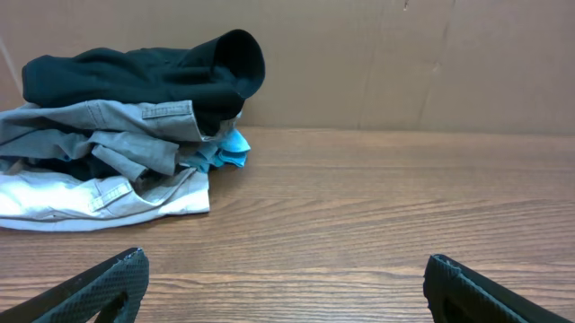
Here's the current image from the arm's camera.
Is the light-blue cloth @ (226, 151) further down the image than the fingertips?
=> no
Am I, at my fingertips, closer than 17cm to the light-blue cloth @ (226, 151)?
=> no
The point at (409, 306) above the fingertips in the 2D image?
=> no
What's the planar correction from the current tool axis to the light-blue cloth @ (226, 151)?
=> left: 9.9cm; down: 11.8cm
